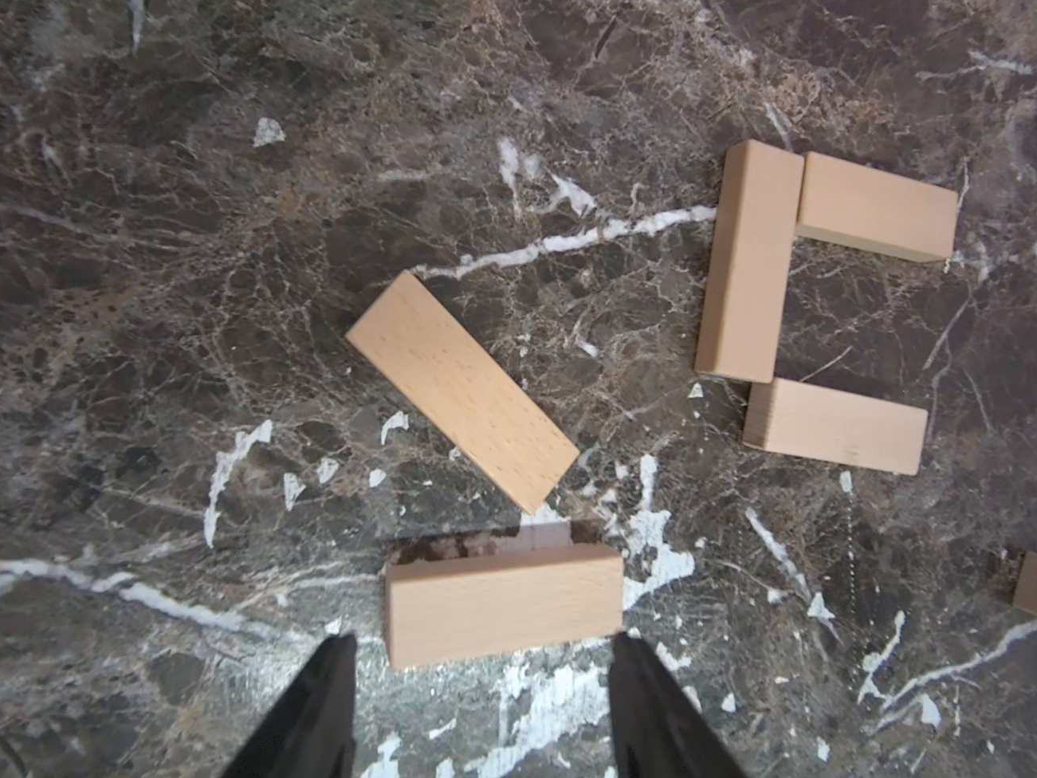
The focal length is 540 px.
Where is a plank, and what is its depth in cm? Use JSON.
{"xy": [409, 336], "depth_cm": 18.0}
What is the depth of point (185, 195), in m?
0.171
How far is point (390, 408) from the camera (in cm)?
19.4
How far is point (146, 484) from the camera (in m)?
0.172
